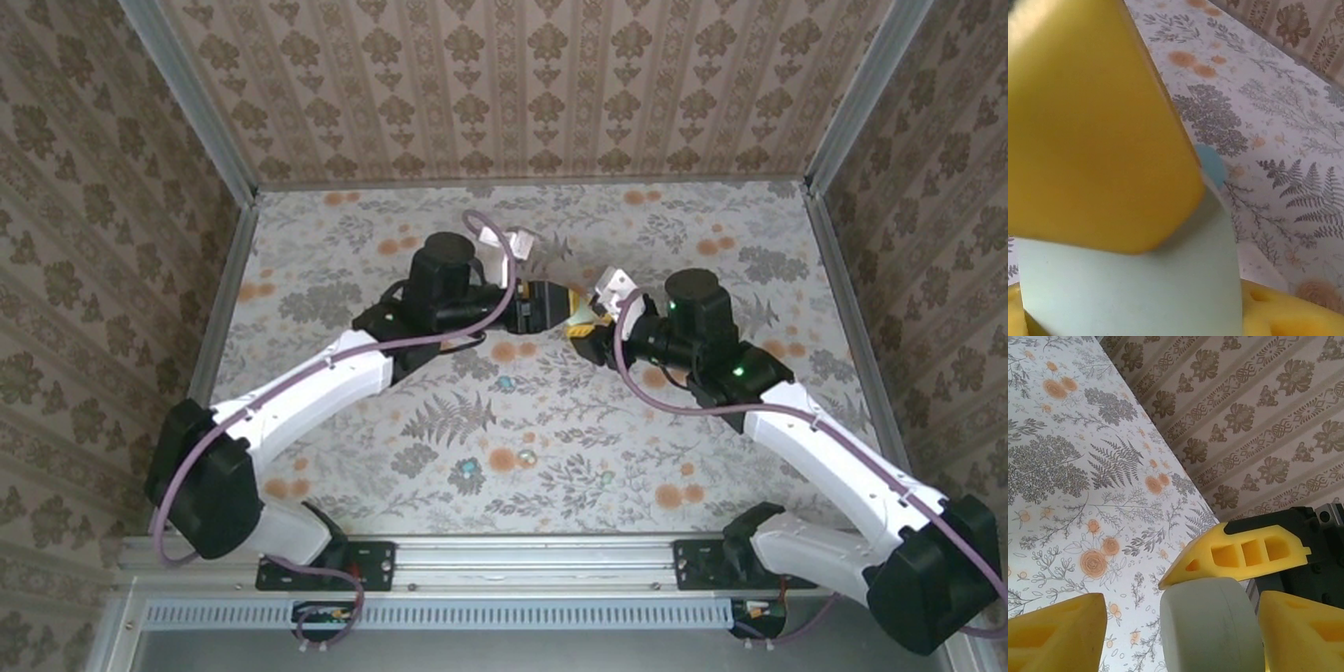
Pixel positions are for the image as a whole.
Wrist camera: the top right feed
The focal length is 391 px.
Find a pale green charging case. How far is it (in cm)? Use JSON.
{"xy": [1137, 313], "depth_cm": 7.0}
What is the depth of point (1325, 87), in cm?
55.0
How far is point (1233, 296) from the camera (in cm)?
7.0
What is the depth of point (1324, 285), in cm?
35.0
